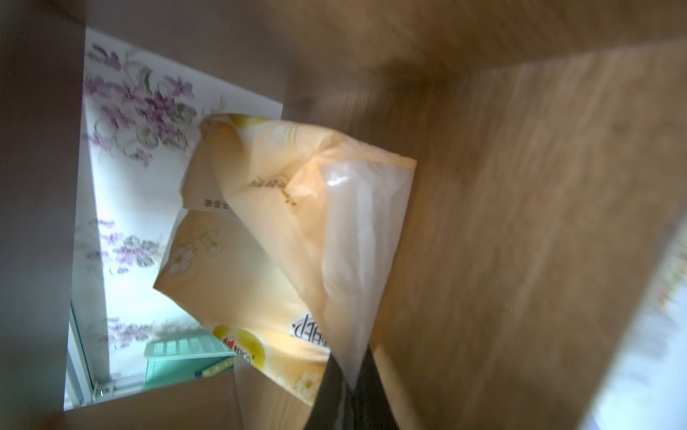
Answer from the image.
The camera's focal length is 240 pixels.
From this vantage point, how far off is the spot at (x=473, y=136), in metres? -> approx. 0.065 metres
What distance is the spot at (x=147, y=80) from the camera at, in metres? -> approx. 0.239 metres
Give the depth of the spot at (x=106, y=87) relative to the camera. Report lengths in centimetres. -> approx. 23.2 centimetres
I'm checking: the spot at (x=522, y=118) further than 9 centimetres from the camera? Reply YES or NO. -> NO
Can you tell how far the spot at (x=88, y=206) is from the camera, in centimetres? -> approx. 29.7 centimetres
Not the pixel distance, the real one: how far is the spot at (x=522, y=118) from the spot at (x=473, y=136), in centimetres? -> approx. 1.1 centimetres
